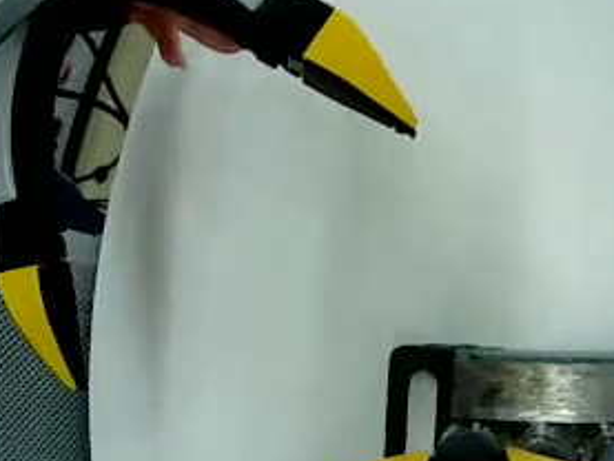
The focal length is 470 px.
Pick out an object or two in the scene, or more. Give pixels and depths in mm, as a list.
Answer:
- dark rubber stopper (468, 455): 110 mm

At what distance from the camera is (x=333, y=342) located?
7.99 inches

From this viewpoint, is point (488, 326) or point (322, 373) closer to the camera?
point (488, 326)

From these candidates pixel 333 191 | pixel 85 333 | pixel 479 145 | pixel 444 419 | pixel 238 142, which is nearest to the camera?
pixel 444 419

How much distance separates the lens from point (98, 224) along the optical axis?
32.6 cm

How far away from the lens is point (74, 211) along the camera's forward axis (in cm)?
32.4

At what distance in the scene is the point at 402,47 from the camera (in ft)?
0.740

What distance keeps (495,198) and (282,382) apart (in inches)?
4.98

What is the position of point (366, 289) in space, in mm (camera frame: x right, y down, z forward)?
(26, 26, 203)

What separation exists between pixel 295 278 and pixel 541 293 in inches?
4.31

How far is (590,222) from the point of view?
17.2cm

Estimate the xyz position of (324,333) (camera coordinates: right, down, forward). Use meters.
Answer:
(0.007, 0.045, 0.205)

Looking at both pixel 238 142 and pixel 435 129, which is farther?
pixel 238 142

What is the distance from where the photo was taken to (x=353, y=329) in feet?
0.659

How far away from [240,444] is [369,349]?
0.266ft

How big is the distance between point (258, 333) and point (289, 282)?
1.12 inches

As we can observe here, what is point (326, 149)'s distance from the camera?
0.742ft

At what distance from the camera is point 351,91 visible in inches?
5.91
